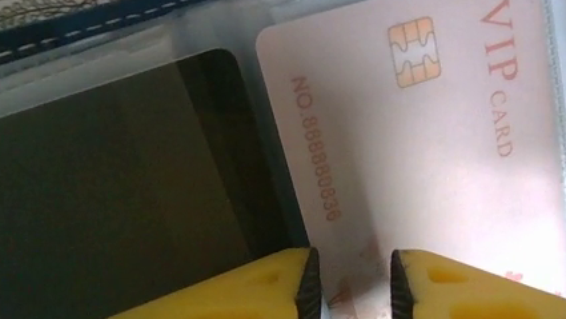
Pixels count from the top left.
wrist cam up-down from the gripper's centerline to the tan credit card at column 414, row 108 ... 27 millimetres up
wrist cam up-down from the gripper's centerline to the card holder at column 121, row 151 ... 27 millimetres up
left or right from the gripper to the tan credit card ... right
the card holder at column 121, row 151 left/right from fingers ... 37 millimetres to the left
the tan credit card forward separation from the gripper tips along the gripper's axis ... 12 millimetres
